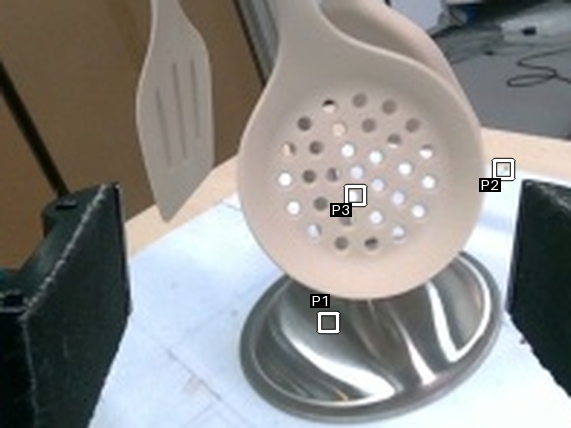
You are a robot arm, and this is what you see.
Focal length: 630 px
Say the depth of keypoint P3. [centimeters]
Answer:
26.8 cm
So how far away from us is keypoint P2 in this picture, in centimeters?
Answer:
45.3 cm
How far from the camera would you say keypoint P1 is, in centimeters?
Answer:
35.4 cm
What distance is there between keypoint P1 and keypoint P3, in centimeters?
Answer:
11.0 cm
